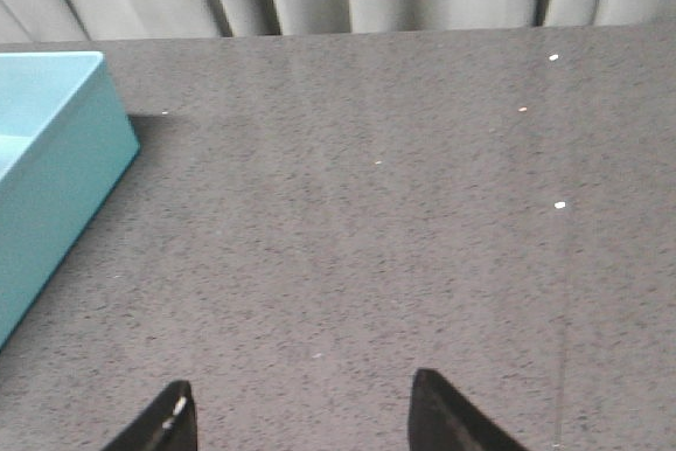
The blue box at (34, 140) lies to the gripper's left.
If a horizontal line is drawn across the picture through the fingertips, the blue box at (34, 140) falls above it.
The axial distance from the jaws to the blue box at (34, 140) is 349 millimeters.
